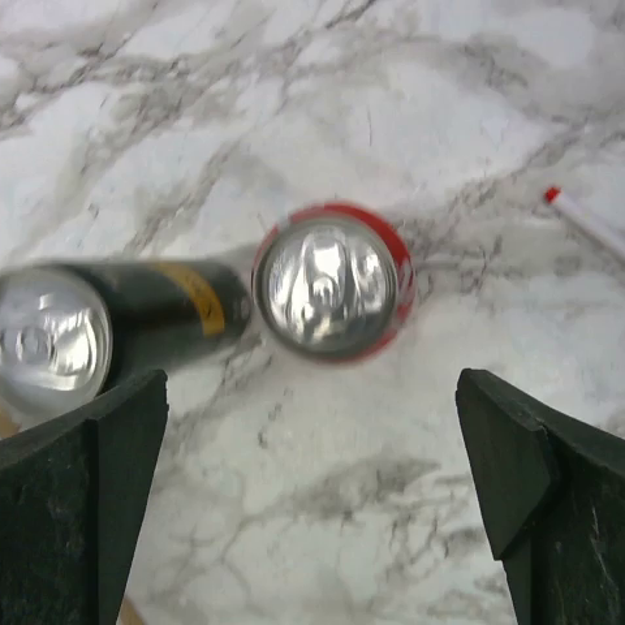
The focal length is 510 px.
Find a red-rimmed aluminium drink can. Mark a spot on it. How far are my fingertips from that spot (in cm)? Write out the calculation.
Where the fingertips would meet: pixel (313, 377), depth ≈ 14.9 cm
Red-rimmed aluminium drink can: pixel (332, 280), depth ≈ 18.4 cm
Ahead = object depth − fingertip depth = 18.4 − 14.9 = 3.5 cm
Right of the fingertips ≈ 0.5 cm
Down from the fingertips ≈ -3.1 cm
Distance = √(ahead² + right² + down²) = √(3.5² + 0.5² + (-3.1)²) = 4.7 cm
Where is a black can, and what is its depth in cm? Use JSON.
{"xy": [57, 331], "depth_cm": 16.8}
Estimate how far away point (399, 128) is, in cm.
28.6
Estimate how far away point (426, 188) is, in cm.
28.8
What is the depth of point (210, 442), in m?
0.328
